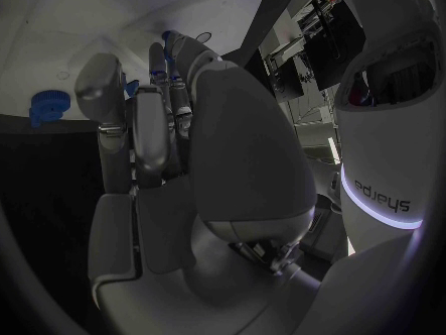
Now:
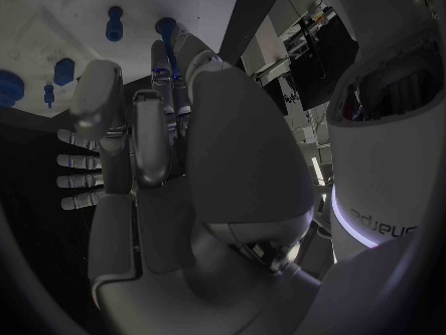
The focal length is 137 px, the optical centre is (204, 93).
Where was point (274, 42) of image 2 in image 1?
[288, 24]
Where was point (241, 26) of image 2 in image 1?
[260, 25]
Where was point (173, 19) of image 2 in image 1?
[209, 33]
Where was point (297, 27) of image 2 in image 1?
[310, 7]
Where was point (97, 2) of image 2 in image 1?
[151, 29]
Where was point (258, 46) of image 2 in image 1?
[272, 28]
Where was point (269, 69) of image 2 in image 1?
[283, 49]
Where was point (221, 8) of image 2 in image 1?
[246, 17]
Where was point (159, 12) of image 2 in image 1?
[199, 29]
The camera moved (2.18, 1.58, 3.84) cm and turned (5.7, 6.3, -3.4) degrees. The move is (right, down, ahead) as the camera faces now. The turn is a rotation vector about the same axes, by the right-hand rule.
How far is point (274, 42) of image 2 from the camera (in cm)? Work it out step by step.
In image 1: (288, 24)
Lens distortion: too large to triangulate
Estimated depth ≈ 140.5 cm
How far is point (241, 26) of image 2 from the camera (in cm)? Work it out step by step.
In image 1: (260, 25)
Lens distortion: too large to triangulate
Estimated depth ≈ 20.3 cm
